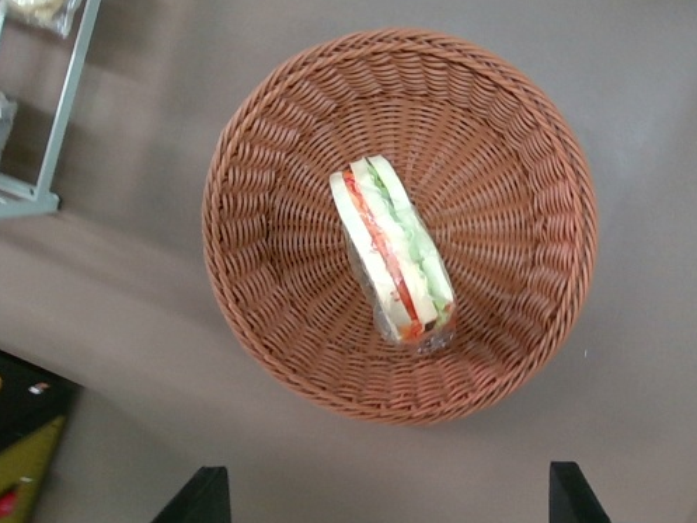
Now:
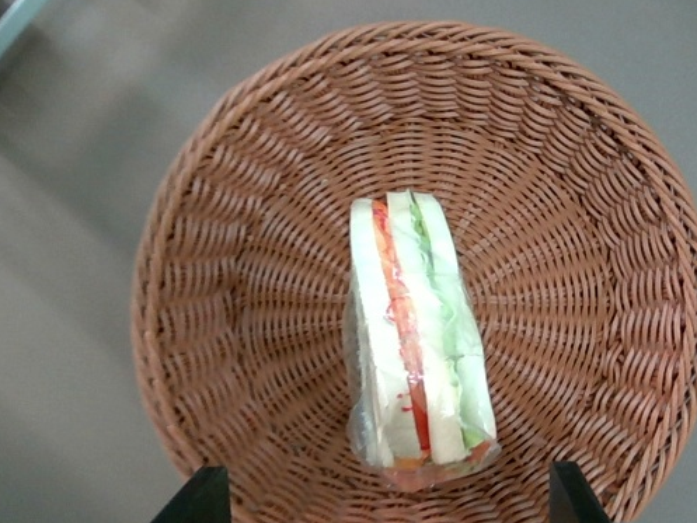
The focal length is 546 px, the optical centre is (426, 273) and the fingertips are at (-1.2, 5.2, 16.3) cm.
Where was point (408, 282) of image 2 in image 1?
[380, 222]
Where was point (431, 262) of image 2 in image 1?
[391, 205]
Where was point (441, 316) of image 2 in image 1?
[405, 238]
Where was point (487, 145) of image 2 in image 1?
[409, 104]
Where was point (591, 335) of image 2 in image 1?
[520, 215]
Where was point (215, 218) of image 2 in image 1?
[243, 216]
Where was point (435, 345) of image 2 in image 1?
[405, 257]
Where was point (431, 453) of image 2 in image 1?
[418, 320]
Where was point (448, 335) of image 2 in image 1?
[412, 249]
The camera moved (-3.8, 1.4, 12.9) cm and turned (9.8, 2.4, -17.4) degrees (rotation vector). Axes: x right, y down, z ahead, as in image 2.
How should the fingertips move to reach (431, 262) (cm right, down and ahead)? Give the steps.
Same point in image 1: (391, 205)
Lens distortion: small
With the camera's turn undone = (391, 205) rotated by (-9.8, -2.4, 17.4) degrees = (376, 287)
Shift in x = 376 - 431 = -55 px
Pixels from centre = 376 - 426 = -50 px
Depth = (focal length · move right - pixels from centre · move ahead) / shift = (546 · (-3.8) - (-50) · 12.9) / (-55) = (-2074.8 - (-645)) / (-55) = -1429.8 / (-55) = 26.0 cm
Right of the camera = (x - centre x) · depth / focal length = (431 - 426) · 26.0 / 546 = 0.2 cm
Down from the camera = (y - centre y) · depth / focal length = (262 - 273) · 26.0 / 546 = -0.5 cm
From the fingertips = (right, down, depth) - fingertips = (0.2, -0.5, 26.0) - (-1.2, 5.2, 16.3) = (1.4, -5.7, 9.7) cm
Between the fingers? no
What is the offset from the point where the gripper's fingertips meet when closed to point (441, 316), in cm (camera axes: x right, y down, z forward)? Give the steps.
Same point in image 1: (405, 238)
Lens distortion: small
With the camera's turn undone = (405, 238) rotated by (-9.8, -2.4, 17.4) degrees = (380, 322)
Shift in x = 380 - 441 = -61 px
Pixels from centre = 380 - 426 = -46 px
Depth = (focal length · move right - pixels from centre · move ahead) / shift = (546 · (-3.8) - (-46) · 12.9) / (-61) = (-2074.8 - (-593.4)) / (-61) = -1481.4 / (-61) = 24.3 cm
Right of the camera = (x - centre x) · depth / focal length = (441 - 426) · 24.3 / 546 = 0.7 cm
Down from the camera = (y - centre y) · depth / focal length = (316 - 273) · 24.3 / 546 = 1.9 cm
From the fingertips = (right, down, depth) - fingertips = (0.7, 1.9, 24.3) - (-1.2, 5.2, 16.3) = (1.9, -3.3, 8.0) cm
Between the fingers? no
